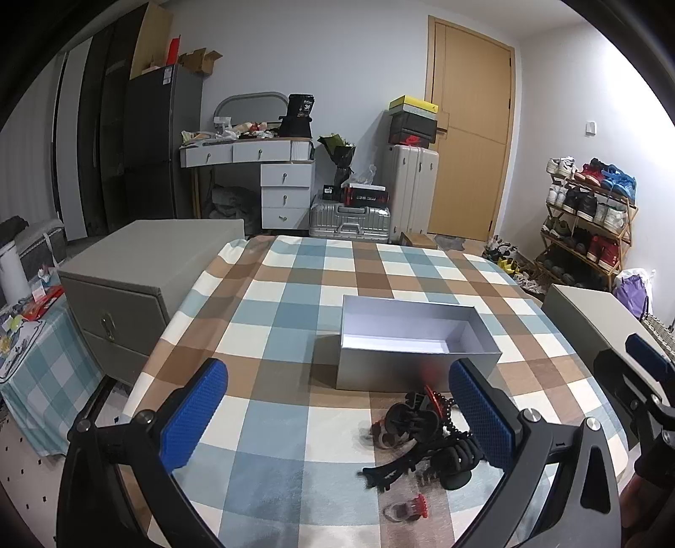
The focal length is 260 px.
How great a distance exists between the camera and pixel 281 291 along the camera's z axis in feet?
1.446

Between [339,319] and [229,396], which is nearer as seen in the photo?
[229,396]

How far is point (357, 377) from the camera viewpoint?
0.260 metres

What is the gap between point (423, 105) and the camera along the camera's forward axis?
1.370 metres

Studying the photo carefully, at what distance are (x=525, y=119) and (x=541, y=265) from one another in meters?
1.462

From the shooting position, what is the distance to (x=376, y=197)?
1437mm

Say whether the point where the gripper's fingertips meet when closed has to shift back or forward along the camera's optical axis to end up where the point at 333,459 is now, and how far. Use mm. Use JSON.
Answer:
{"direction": "forward", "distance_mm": 68}

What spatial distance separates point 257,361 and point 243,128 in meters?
1.785

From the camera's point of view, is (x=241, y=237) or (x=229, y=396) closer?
(x=229, y=396)

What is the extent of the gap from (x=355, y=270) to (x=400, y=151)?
129.1 centimetres

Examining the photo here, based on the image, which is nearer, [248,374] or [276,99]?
[248,374]

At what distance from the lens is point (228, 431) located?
8.22 inches

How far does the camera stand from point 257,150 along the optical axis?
57.02 inches

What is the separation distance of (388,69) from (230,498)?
2428 mm

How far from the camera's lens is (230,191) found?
180.3 centimetres

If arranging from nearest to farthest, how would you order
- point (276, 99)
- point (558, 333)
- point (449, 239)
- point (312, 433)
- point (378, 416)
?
point (312, 433) < point (378, 416) < point (558, 333) < point (276, 99) < point (449, 239)

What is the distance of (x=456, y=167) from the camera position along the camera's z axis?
6.400 ft

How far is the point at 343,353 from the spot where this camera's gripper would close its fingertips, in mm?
117

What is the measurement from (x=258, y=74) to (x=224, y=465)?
2.376 metres

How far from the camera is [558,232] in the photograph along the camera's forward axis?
3.863ft

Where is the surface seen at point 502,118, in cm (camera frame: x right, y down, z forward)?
(151.7, -157.0, 165.5)

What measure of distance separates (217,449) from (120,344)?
0.431 m

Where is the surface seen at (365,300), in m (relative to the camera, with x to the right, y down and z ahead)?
(0.035, 0.016, 0.325)

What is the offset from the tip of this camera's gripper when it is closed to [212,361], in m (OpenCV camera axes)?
(-0.053, -0.004, -0.033)

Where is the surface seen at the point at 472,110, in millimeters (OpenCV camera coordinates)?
(1183, -1563, 1657)

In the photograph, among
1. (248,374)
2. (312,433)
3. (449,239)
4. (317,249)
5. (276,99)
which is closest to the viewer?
(312,433)

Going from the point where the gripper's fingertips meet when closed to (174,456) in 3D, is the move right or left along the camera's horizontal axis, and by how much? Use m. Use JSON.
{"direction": "left", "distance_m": 0.049}
